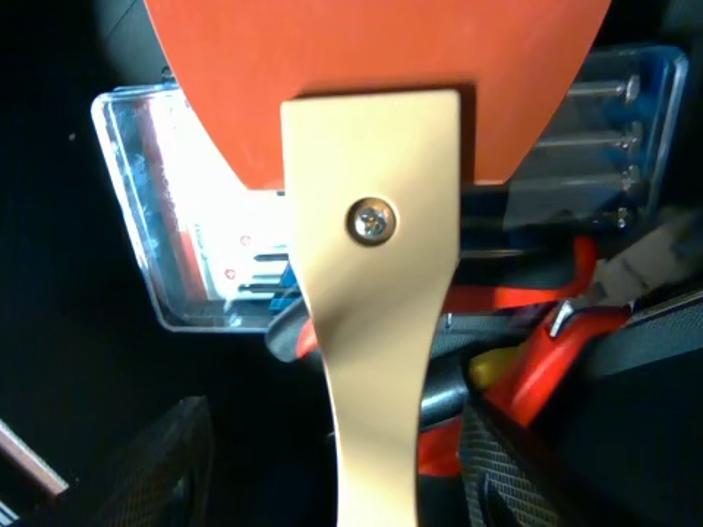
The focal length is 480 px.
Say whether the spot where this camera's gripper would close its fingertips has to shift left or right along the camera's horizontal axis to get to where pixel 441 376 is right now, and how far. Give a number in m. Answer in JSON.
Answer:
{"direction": "right", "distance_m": 0.033}

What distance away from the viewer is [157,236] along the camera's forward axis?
129 millimetres

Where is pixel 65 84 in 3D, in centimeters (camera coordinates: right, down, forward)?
(-9.4, -5.9, 15.0)

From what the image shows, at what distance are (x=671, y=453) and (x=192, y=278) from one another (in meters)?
0.132

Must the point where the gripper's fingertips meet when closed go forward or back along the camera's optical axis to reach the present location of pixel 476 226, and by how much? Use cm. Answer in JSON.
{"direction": "forward", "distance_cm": 2.2}

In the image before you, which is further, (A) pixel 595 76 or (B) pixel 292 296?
(B) pixel 292 296

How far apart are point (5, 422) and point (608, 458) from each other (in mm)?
156

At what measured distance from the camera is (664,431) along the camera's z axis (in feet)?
0.410

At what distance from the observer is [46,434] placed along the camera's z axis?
12.2 cm

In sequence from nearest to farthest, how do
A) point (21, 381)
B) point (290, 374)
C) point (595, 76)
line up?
point (595, 76), point (21, 381), point (290, 374)

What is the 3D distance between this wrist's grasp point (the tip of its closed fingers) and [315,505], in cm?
10.4

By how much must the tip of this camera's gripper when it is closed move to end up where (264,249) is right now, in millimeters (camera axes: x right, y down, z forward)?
(-20, -38, 33)

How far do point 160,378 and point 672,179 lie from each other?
0.157 metres

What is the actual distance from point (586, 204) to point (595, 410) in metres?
0.068

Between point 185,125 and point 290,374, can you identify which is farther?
point 290,374

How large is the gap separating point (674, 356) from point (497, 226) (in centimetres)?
7.5

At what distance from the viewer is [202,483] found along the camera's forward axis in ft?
0.288

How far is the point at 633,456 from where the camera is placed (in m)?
0.124

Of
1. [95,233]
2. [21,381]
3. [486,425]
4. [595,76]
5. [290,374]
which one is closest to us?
[486,425]

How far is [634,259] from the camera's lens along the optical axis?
5.22 inches

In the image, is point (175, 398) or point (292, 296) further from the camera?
point (175, 398)

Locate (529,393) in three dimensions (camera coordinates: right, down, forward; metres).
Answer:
(0.048, 0.035, 0.129)

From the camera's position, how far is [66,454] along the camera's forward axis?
12.4cm

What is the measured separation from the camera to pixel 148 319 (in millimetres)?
155

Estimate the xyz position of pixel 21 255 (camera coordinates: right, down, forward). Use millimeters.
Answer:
(-94, -2, 130)

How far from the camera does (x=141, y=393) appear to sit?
14.6 centimetres

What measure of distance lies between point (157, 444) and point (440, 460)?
10.9 cm
